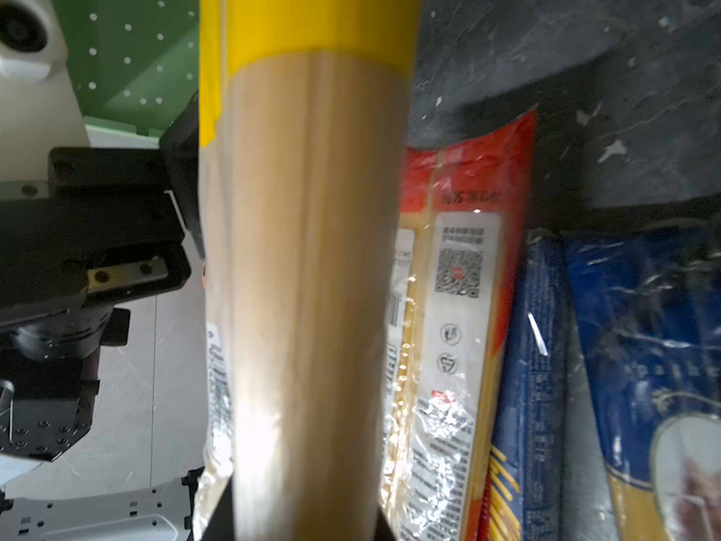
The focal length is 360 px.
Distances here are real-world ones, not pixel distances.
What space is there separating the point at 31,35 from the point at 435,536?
31.6cm

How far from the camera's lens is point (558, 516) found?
0.204 m

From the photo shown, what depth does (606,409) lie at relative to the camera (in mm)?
175

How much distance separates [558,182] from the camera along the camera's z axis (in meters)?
0.220

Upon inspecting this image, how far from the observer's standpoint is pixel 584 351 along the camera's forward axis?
18.6 centimetres

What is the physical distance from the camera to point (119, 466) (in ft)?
2.156

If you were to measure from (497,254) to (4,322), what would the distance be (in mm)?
213

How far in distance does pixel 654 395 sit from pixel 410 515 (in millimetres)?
135

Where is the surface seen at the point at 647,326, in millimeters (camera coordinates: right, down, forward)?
(111, 21, 162)

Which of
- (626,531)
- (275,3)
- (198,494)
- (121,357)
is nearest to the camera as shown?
(275,3)

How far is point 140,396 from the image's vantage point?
2.199 ft

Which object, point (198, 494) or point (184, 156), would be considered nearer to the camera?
point (198, 494)

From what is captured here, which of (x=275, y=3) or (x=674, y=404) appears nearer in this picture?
(x=275, y=3)

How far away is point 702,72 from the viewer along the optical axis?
17.6 centimetres

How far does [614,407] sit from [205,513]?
0.567 ft

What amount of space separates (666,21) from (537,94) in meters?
0.056

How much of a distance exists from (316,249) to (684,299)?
0.164m

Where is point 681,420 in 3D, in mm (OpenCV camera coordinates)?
(117, 53, 153)

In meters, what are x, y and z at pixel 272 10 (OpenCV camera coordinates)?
(-0.011, -0.031, 0.044)

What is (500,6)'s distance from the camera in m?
0.253

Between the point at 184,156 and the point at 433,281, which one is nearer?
the point at 184,156

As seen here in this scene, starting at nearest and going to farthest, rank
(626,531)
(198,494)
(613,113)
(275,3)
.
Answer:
1. (275,3)
2. (198,494)
3. (626,531)
4. (613,113)

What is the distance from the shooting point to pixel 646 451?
162 millimetres
